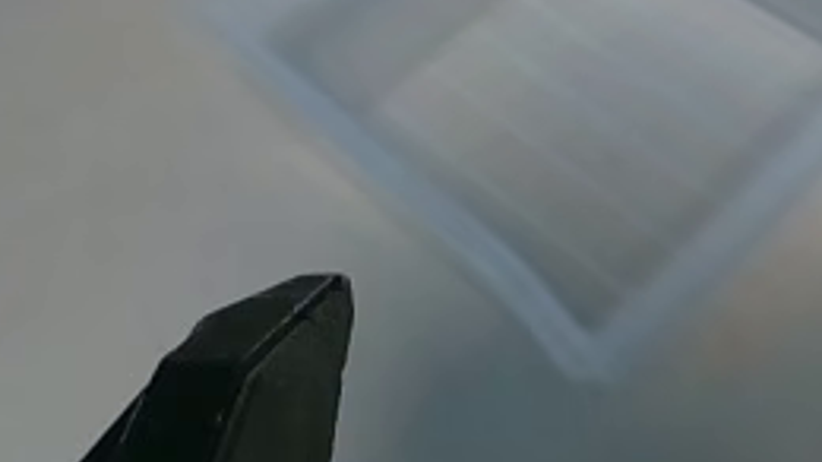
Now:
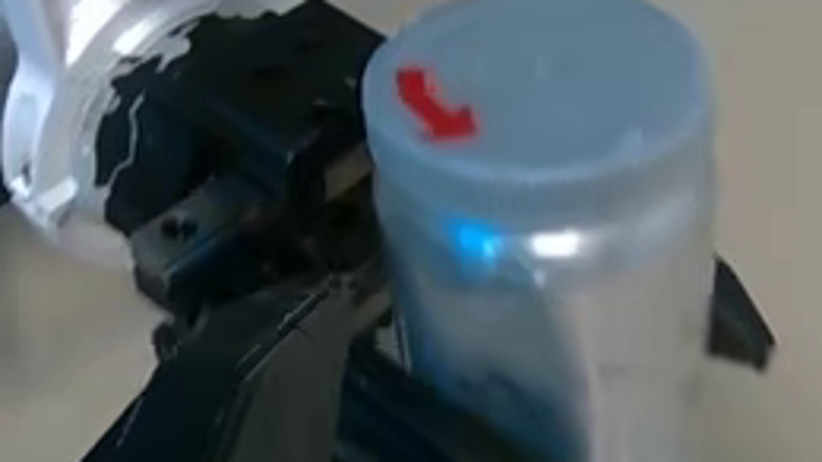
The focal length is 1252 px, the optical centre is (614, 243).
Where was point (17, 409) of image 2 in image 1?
out of view
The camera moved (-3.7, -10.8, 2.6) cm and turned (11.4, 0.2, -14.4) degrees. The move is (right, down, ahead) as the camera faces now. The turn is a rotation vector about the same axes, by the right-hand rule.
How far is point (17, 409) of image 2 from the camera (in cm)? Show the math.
Same point in image 1: out of view, so can't triangulate
Estimated depth ~ 34.0 cm
